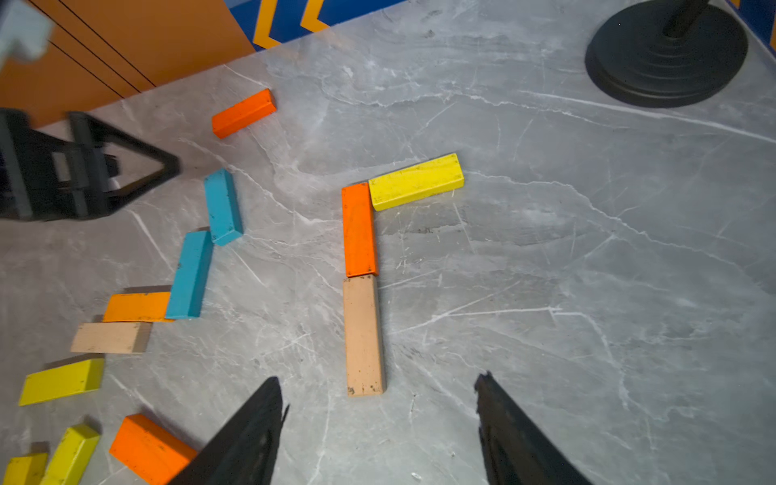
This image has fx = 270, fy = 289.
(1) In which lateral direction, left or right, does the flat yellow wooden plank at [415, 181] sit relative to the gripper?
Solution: right
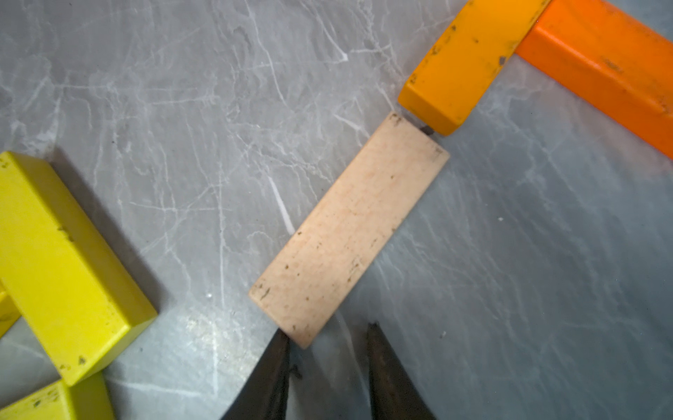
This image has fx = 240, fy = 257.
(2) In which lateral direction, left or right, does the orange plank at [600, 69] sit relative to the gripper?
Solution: right
